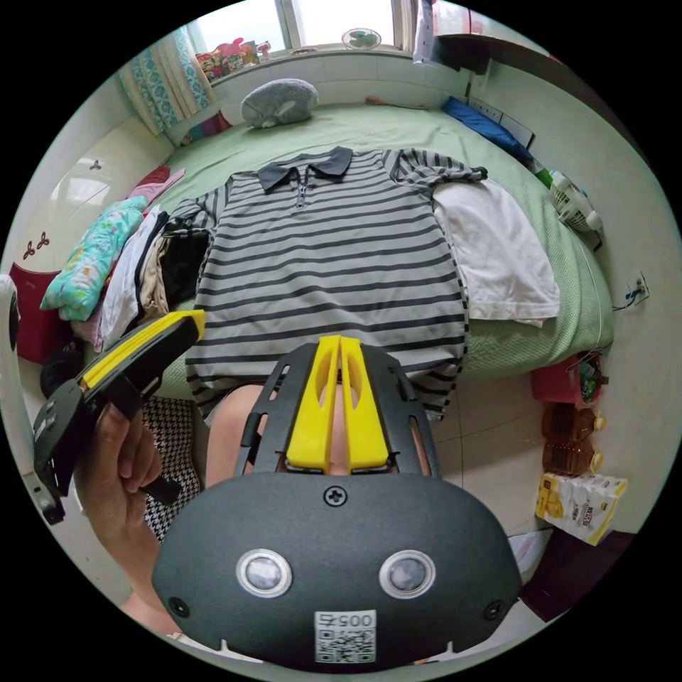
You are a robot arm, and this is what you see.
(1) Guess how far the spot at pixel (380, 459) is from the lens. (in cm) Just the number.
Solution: 5.9
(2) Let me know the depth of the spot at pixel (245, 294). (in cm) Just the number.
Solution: 35.1
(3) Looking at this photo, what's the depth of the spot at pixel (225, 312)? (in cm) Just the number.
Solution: 35.0
